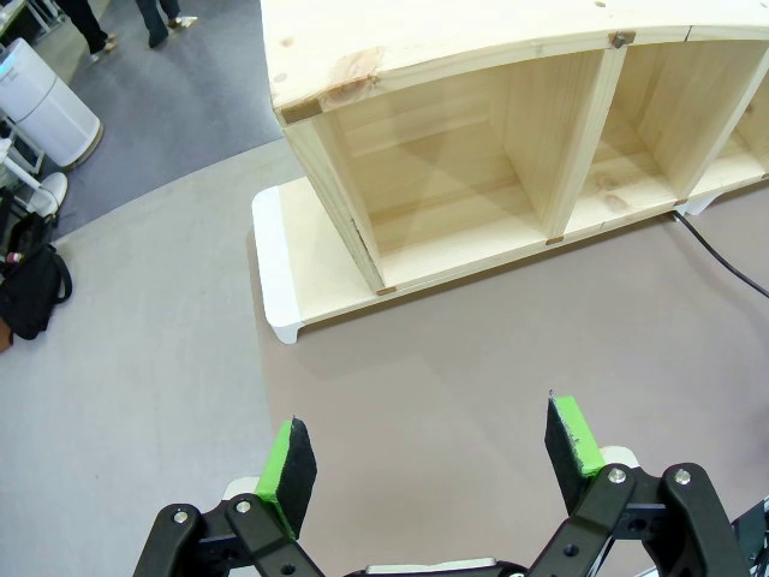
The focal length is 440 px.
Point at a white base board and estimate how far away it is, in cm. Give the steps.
Pixel: (274, 271)
Edges: (259, 269), (290, 263)
Apparent span = sqrt((290 - 259)^2 + (269 - 263)^2) = 32 px
Actual span ≈ 3.9 cm
Distance = focal length * actual span / apparent span = 440 * 3.9 / 32 = 53.6 cm
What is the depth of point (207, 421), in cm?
52.6
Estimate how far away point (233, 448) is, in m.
0.503
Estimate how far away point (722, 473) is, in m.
0.374
